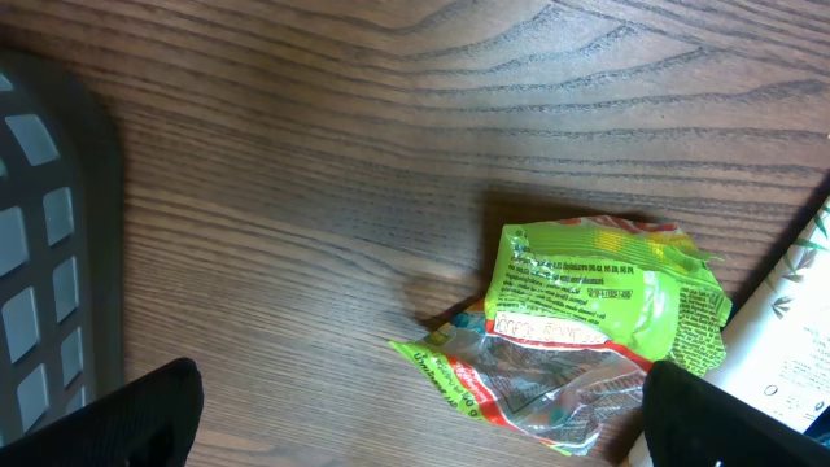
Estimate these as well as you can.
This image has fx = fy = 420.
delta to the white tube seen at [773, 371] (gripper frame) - 6.8 inches to the right, 3.0 inches down, 3.2 inches forward
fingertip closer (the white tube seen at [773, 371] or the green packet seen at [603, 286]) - the green packet
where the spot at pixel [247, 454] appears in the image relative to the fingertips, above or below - below
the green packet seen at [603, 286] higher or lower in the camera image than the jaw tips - higher
